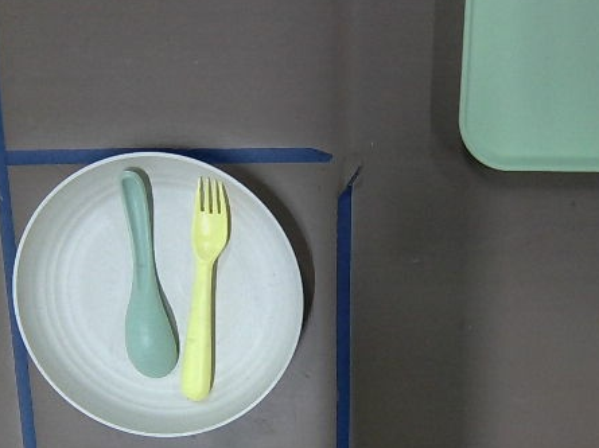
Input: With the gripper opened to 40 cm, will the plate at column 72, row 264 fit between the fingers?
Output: Yes
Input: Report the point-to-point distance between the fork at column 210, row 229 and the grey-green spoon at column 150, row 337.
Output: 9.2 cm
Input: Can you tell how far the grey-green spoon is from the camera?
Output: 45.7 cm
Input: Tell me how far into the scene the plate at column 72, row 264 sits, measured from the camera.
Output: 45.2 cm
